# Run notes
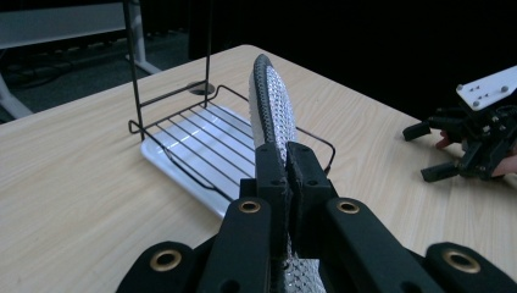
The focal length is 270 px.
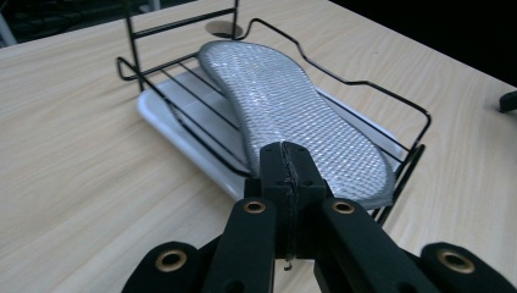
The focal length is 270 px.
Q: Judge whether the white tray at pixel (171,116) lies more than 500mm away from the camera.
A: nope
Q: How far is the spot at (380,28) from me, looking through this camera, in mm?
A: roughly 441mm
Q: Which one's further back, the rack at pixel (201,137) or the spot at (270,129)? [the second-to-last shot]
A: the rack at pixel (201,137)
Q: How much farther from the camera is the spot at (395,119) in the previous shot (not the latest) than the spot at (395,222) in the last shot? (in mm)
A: 308mm
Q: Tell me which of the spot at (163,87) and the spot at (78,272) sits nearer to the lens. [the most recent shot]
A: the spot at (78,272)
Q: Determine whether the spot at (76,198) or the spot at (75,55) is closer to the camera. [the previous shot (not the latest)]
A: the spot at (76,198)
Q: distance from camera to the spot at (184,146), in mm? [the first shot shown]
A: roughly 341mm
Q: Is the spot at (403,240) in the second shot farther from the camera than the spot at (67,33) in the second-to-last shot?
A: nope
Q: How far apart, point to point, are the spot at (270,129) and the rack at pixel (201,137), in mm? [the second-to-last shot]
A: roughly 252mm
